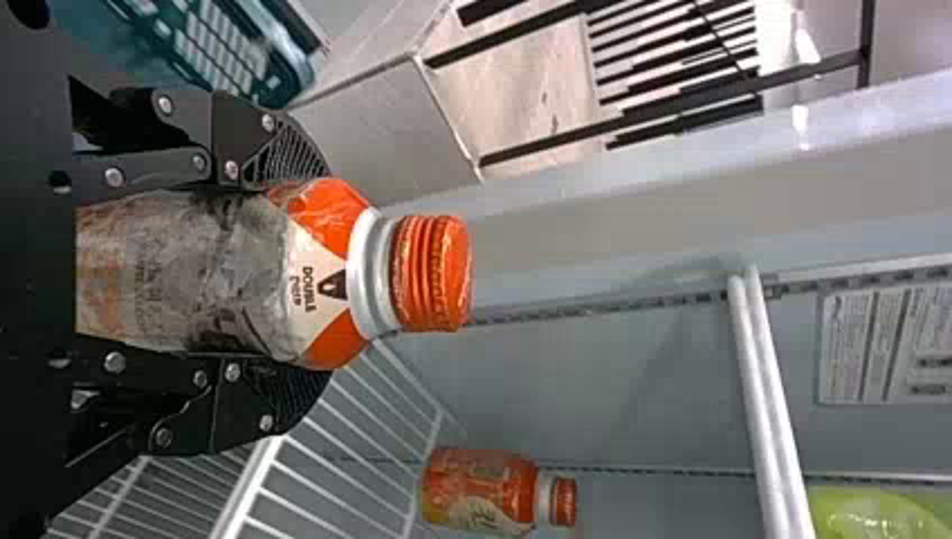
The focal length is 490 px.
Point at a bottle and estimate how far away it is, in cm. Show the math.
Location: (279, 272)
Opposite edges: (273, 189), (273, 355)
Size in pixels = 355 - 189 = 166 px
Physical size ≈ 5.1 cm
Depth = focal length · physical size / size in pixels = 490 · 5.1 / 166 = 15.1 cm
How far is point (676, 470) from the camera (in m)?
0.496
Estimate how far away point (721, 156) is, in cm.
24.7
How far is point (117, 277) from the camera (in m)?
0.151
